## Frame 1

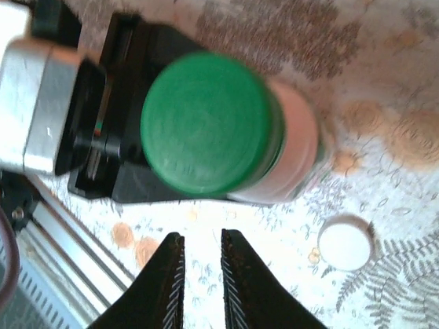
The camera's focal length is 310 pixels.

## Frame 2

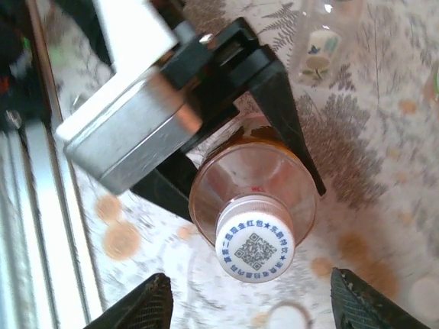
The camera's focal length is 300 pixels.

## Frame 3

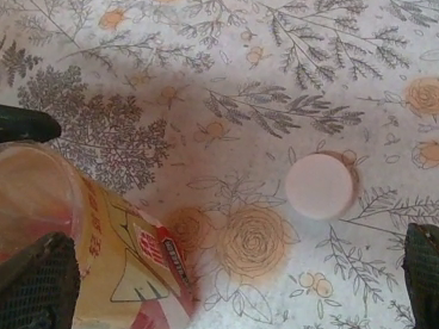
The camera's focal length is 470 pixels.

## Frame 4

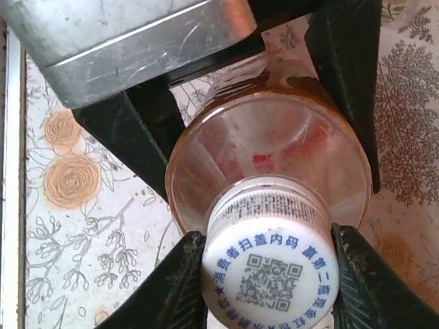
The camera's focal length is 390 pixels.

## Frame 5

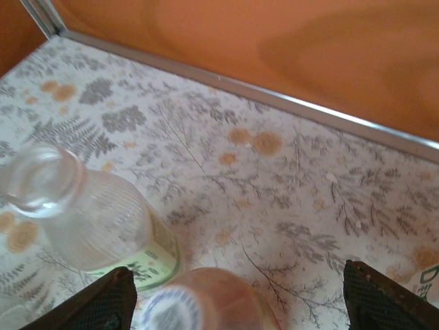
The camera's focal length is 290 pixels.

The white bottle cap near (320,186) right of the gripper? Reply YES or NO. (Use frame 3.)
YES.
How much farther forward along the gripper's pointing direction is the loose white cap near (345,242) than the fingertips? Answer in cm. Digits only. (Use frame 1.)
10.6
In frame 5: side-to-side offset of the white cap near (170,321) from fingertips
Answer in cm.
left: 2.7
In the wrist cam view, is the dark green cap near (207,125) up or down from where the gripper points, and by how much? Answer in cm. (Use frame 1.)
up: 4.0
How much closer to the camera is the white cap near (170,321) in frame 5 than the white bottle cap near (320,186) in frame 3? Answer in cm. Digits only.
15.3
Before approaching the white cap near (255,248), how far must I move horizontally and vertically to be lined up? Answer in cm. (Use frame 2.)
right: 0.2, up: 0.3
